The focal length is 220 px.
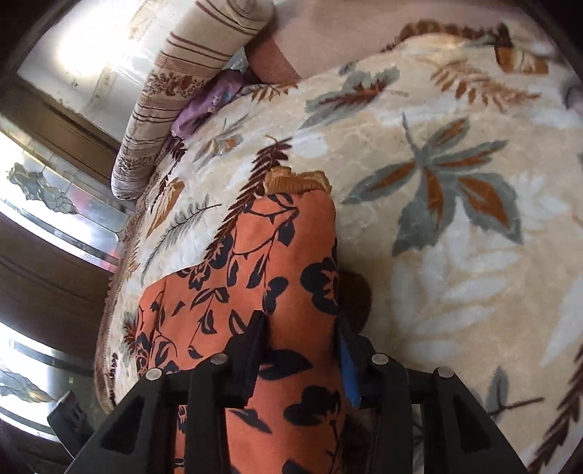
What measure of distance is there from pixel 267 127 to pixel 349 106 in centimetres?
12.5

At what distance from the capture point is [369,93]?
0.217 meters

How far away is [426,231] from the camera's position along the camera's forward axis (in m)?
0.131

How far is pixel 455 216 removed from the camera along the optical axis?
0.399 feet

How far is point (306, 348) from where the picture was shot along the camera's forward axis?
92 millimetres

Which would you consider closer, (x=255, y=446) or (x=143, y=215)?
(x=255, y=446)

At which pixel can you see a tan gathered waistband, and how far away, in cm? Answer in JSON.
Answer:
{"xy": [299, 182], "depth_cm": 15.7}

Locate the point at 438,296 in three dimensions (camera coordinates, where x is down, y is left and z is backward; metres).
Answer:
(0.025, -0.088, -0.114)

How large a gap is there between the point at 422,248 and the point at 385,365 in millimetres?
90

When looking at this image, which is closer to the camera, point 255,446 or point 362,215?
point 255,446

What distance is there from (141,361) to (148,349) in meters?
0.020

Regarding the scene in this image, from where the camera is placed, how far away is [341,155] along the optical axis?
0.199 m

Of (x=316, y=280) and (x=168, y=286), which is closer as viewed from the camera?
(x=316, y=280)

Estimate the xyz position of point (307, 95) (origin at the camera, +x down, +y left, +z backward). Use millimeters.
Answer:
(-236, -20, -271)

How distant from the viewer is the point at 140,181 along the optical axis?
53.8cm

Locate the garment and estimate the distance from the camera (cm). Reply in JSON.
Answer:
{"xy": [254, 263], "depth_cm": 13.3}

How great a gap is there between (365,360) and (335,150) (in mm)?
196

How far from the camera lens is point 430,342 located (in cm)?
10.6

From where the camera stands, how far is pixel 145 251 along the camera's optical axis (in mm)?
387
